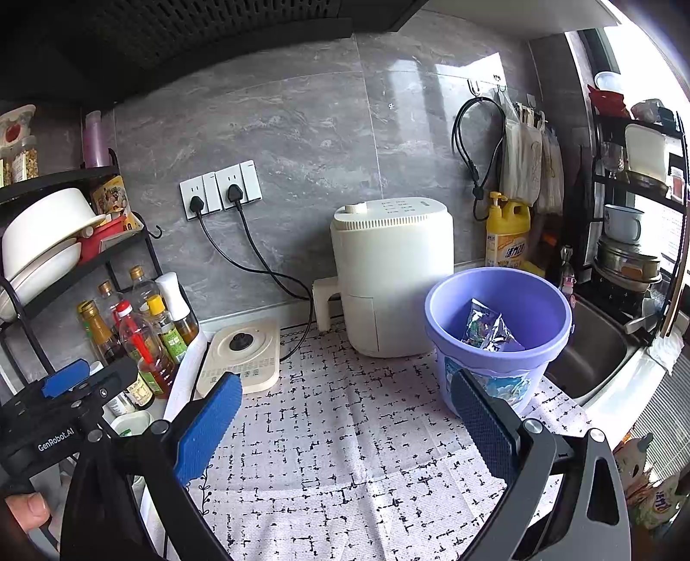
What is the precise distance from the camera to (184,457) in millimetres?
60

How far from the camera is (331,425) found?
0.366 meters

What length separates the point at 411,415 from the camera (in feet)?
1.179

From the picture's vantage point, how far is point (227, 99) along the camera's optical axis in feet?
1.318

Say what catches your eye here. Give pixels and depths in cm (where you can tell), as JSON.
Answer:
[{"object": "purple plastic bucket", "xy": [496, 341], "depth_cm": 29.6}, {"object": "sink", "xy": [591, 363]}, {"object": "cream air fryer", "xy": [390, 276], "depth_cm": 39.0}, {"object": "patterned counter cloth", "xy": [345, 432], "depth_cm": 35.1}]

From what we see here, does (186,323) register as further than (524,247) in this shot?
No

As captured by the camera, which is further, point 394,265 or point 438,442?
point 394,265

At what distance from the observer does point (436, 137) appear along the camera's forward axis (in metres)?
0.515

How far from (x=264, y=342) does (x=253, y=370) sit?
8.3 cm

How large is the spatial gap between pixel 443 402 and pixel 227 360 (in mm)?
417

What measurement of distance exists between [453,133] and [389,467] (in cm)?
68.5

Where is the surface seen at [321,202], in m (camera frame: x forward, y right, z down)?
(0.546, -0.049, -0.201)

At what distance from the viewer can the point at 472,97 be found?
473 mm

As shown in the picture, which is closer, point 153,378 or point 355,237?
point 355,237

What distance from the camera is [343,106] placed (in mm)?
457

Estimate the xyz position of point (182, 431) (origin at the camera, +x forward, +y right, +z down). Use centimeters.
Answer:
(6.7, -5.3, 4.5)

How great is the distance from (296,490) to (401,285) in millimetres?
330

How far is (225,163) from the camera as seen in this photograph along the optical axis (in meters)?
0.466
